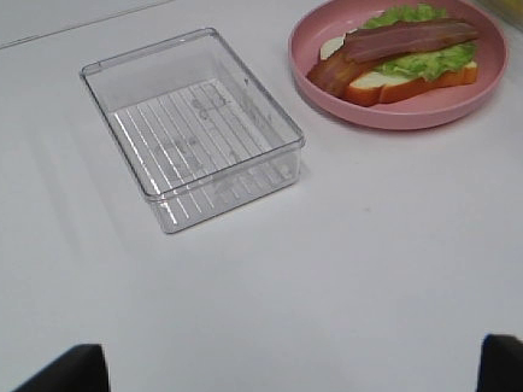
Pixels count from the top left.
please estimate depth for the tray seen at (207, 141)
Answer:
21.2 inches
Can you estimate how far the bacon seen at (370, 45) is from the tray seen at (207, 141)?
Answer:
7.1 inches
